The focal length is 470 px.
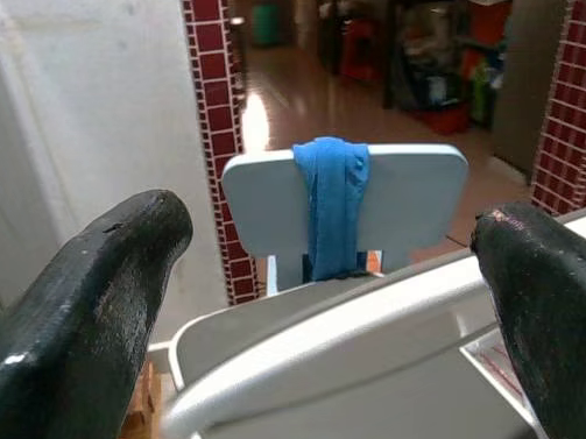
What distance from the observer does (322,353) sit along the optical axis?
0.763 ft

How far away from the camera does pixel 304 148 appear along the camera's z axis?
69.6 centimetres

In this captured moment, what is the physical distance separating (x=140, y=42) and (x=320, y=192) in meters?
0.444

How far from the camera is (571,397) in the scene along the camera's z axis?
7.1cm

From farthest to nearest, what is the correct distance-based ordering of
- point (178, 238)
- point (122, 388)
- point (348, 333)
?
1. point (348, 333)
2. point (178, 238)
3. point (122, 388)

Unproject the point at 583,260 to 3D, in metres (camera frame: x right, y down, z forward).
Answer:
(0.044, 0.006, 0.072)

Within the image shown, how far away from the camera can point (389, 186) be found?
0.712m

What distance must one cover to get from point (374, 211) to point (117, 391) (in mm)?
674

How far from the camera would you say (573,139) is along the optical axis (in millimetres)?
1206

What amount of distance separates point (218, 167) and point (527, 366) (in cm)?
90.2

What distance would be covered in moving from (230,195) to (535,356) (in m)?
0.675

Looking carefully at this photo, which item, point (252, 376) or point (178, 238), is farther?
point (252, 376)

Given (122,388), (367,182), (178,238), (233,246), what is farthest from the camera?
(233,246)

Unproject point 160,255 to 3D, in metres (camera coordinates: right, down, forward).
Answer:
(-0.024, 0.007, 0.087)

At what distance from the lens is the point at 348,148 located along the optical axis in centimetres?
68.8

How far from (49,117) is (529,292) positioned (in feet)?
3.089

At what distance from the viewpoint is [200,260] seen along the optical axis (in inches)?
42.07

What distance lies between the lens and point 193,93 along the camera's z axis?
0.892 m

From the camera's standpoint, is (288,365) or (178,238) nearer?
(178,238)

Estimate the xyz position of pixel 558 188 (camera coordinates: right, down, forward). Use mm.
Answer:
(720, -86, 1283)

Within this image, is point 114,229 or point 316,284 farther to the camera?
point 316,284

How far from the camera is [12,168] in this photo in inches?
33.36
